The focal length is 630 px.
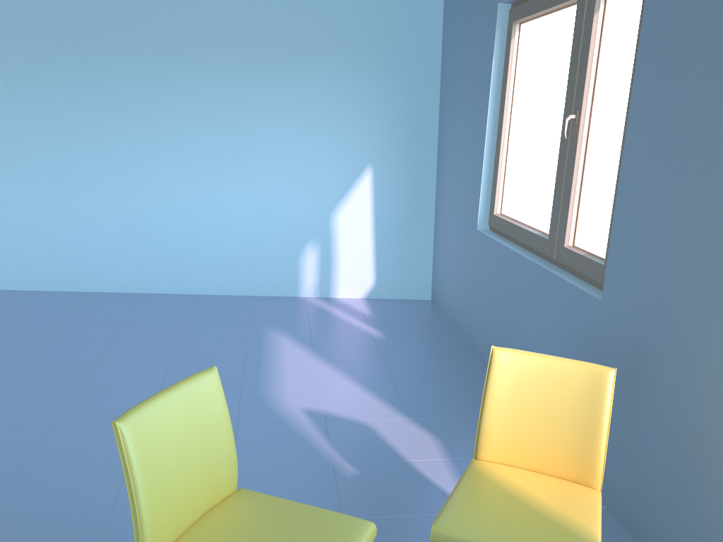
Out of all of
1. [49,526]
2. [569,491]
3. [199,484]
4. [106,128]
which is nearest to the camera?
[199,484]

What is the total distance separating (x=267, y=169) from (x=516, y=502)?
3348mm

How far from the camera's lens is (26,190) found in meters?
4.35

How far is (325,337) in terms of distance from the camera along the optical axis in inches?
152

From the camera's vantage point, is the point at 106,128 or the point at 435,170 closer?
the point at 106,128

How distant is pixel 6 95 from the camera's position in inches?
166

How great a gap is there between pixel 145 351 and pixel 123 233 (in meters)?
1.30

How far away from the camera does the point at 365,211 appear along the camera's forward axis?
464cm

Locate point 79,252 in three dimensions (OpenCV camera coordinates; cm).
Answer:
(-202, -13, 449)

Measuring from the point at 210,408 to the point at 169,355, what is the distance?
2.05m

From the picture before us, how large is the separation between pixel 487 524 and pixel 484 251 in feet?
7.34

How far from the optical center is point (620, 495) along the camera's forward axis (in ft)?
7.17

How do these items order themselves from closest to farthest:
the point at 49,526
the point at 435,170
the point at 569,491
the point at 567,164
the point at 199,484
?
1. the point at 199,484
2. the point at 569,491
3. the point at 49,526
4. the point at 567,164
5. the point at 435,170

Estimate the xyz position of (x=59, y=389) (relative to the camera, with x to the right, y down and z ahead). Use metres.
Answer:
(-1.44, 0.57, 2.98)

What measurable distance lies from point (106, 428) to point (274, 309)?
71.9 inches

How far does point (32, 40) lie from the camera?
420 centimetres

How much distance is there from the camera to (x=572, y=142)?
2.68m

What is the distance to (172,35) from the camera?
14.2 ft

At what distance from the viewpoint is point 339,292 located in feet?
15.5

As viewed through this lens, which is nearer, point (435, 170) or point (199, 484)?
point (199, 484)

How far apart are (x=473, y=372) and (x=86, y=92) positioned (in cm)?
318

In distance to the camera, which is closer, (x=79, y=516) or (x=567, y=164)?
(x=79, y=516)

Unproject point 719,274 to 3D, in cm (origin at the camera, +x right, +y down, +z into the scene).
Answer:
(98, 1, 172)
